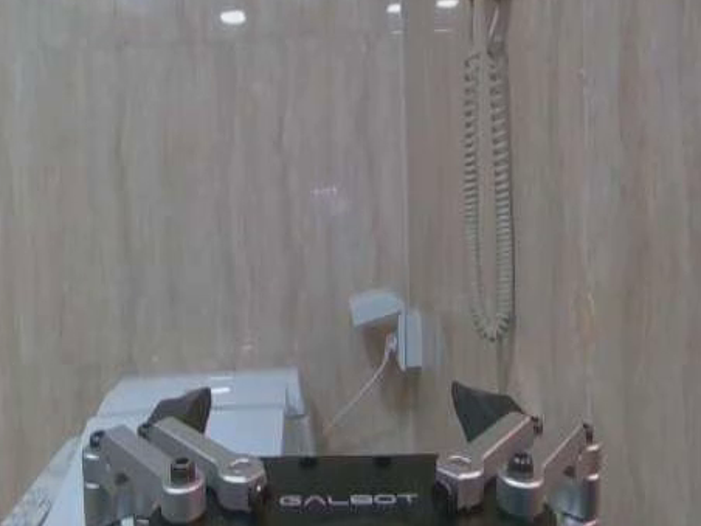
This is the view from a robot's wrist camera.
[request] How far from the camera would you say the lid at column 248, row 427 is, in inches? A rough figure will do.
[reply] Approximately 35 in.
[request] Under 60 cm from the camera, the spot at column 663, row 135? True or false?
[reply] true
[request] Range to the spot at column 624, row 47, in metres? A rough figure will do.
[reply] Approximately 0.36 m.
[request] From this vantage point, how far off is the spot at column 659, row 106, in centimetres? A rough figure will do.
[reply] It's roughly 33 cm from the lens.
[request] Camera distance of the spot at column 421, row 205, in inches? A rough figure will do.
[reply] 42 in.
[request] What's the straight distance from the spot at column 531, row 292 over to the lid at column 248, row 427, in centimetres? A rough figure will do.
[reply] Approximately 55 cm.
